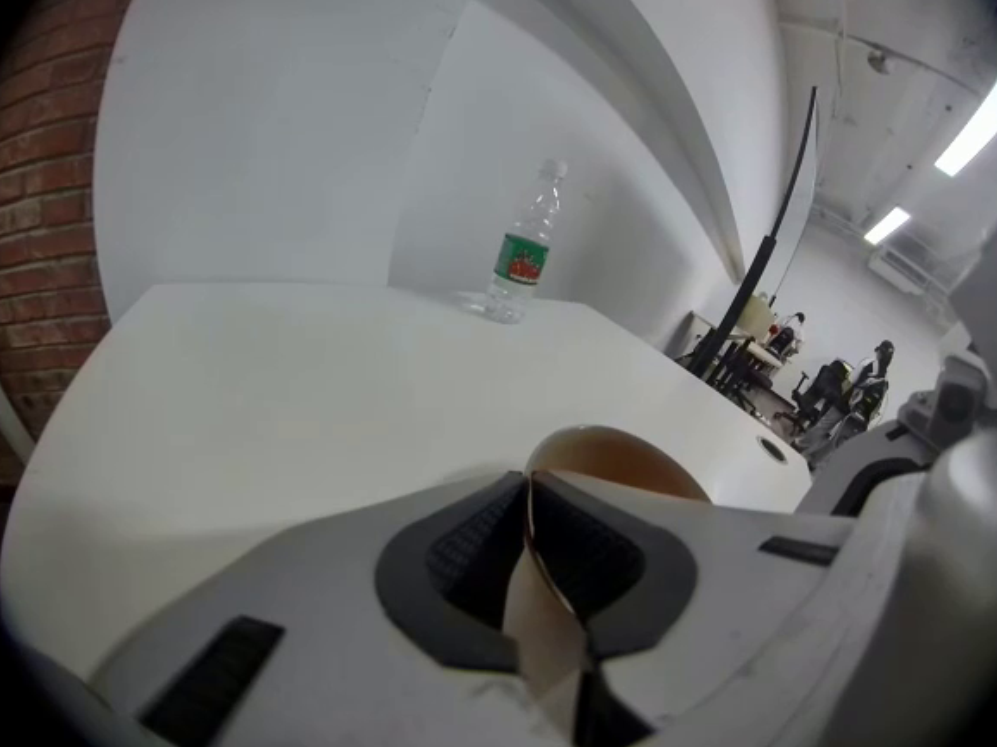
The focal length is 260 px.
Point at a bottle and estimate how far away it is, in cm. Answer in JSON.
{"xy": [523, 252], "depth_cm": 30.9}
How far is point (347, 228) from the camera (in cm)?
27.4
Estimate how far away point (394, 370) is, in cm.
20.9
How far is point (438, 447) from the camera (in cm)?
16.1
